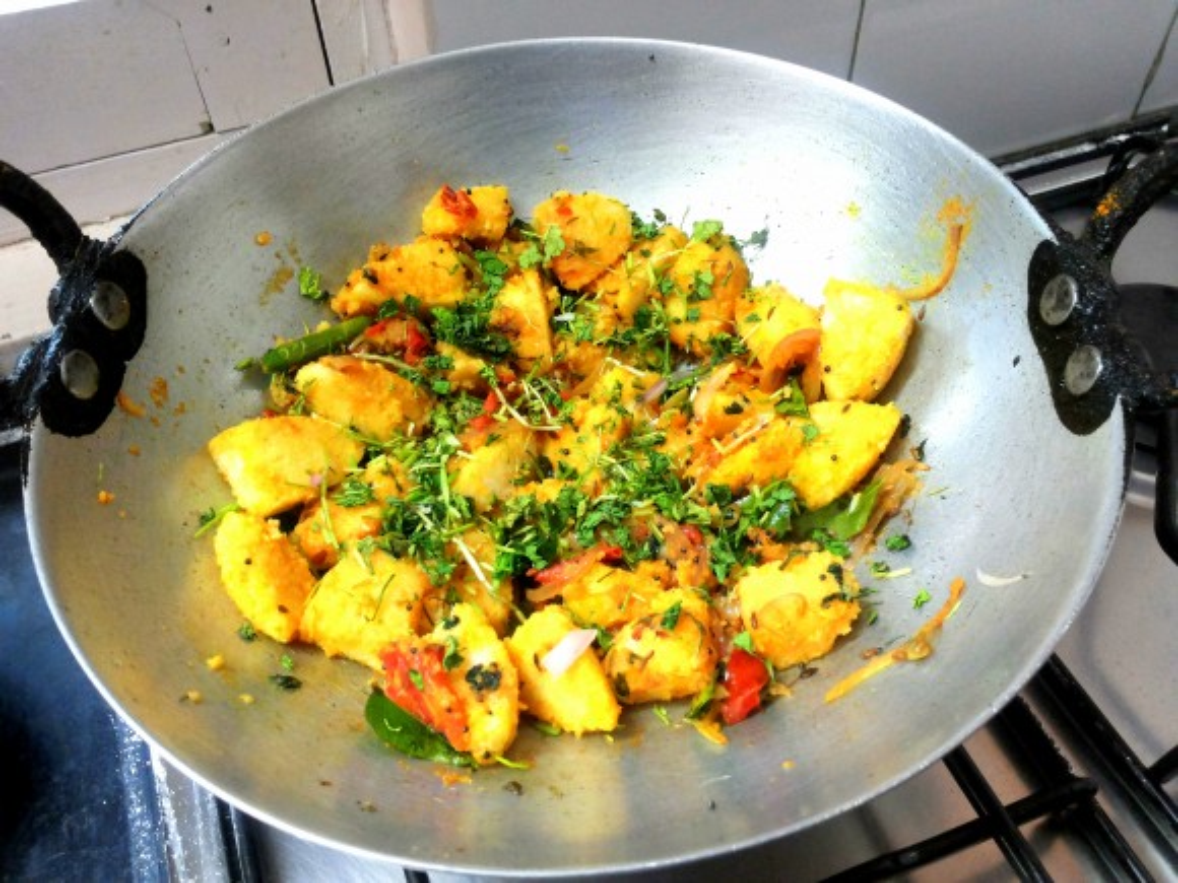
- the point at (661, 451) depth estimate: 482 mm
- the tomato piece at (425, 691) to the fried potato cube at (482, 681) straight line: 16 mm
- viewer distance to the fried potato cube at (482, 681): 407 mm
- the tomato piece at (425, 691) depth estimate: 411 mm
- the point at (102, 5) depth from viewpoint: 501 mm
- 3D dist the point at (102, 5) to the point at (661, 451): 233 mm
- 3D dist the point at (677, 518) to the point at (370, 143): 160 mm
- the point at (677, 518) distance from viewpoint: 462 mm
